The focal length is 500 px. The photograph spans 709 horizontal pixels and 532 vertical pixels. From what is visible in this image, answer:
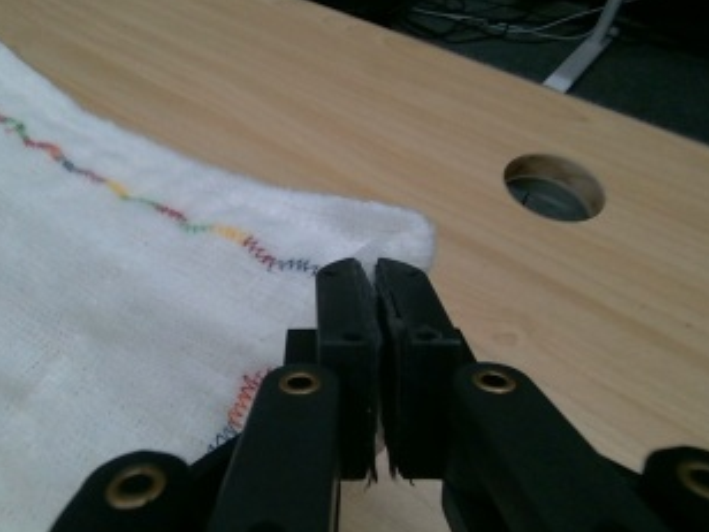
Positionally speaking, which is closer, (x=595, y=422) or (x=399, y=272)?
(x=399, y=272)

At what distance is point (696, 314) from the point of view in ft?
0.701

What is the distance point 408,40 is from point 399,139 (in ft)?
0.358

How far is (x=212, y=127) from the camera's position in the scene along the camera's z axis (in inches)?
10.44

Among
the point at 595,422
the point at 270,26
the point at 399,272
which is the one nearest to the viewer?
the point at 399,272

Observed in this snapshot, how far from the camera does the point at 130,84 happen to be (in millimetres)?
284

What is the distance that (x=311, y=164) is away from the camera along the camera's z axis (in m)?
0.252

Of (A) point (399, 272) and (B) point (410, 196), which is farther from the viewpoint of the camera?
(B) point (410, 196)

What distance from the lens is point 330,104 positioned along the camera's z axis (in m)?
0.286

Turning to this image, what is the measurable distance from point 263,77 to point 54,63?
12.8 centimetres

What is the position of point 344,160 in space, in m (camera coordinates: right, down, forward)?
(-0.006, -0.054, 0.257)

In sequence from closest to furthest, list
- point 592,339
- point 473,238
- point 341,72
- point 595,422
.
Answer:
1. point 595,422
2. point 592,339
3. point 473,238
4. point 341,72

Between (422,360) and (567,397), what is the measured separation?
0.433 ft

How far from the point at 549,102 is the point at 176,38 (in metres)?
0.238

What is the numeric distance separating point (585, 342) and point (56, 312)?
194mm

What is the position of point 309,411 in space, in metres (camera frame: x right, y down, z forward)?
(-0.006, 0.018, 0.064)

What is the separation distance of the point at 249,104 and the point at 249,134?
28 mm

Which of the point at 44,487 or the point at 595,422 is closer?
the point at 44,487

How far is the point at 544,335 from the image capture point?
0.658 feet

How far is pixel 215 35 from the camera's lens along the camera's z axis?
326 mm

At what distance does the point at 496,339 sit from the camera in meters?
0.197

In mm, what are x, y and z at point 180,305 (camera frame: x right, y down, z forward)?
(-57, 13, 161)

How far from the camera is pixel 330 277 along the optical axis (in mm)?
101
